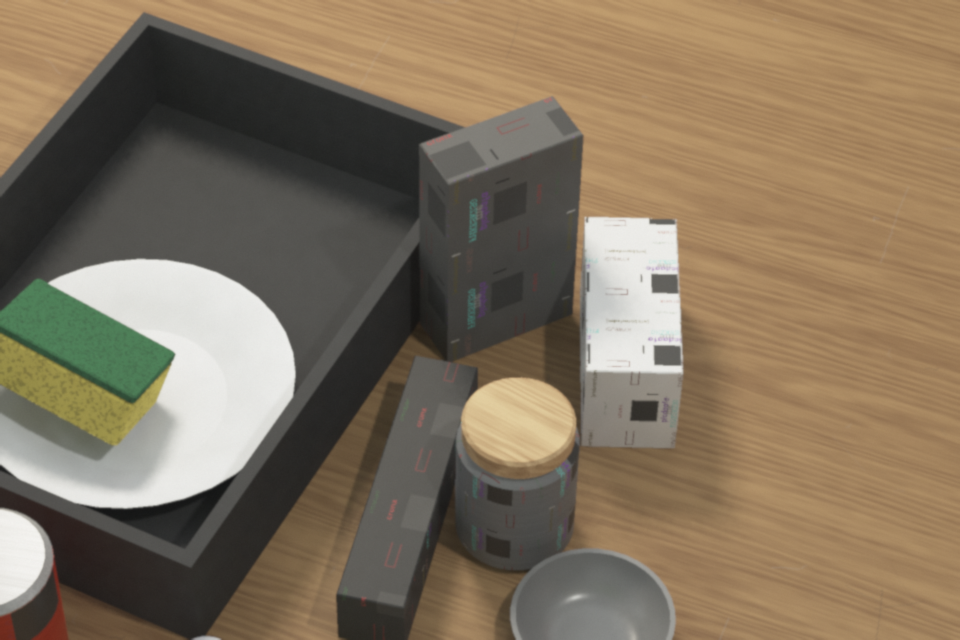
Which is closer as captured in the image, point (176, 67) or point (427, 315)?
point (427, 315)

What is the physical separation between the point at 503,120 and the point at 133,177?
310mm

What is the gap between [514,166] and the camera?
5.064 ft

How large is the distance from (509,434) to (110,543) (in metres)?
0.233

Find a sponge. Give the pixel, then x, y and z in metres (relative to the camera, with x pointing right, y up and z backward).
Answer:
(79, 362), at (-0.237, -0.025, -1.548)

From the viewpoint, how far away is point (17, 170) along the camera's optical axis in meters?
1.650

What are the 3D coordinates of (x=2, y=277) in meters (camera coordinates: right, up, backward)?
(-0.306, 0.027, -1.676)

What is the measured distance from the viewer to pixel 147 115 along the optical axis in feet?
5.863

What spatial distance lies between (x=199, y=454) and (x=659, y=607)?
297 mm

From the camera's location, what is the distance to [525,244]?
1601 millimetres

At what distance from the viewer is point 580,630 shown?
1511mm

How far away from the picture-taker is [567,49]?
184.1cm

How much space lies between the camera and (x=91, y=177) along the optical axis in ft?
5.719

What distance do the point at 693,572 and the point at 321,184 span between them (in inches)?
15.34

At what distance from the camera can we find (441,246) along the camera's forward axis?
157.7 cm

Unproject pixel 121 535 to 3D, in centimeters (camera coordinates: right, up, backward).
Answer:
(-20.1, -12.1, -146.4)

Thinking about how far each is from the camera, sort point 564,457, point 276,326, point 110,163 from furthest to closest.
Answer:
point 110,163 → point 276,326 → point 564,457

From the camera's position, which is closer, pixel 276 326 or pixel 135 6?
pixel 276 326
